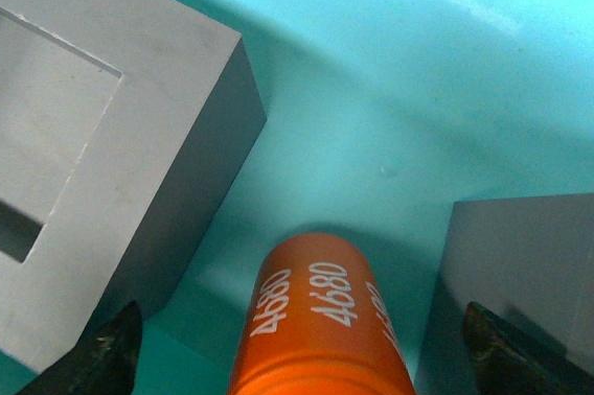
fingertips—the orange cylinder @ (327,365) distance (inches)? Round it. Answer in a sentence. From the end effector fingertips to the orange cylinder @ (327,365) it is 1 inch.
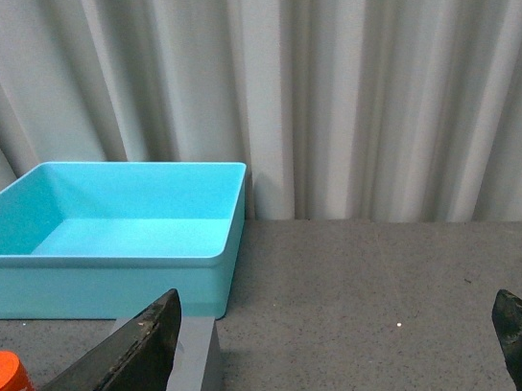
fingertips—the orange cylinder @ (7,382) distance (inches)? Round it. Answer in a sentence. From the end effector fingertips to the orange cylinder @ (7,382) it is 12 inches.
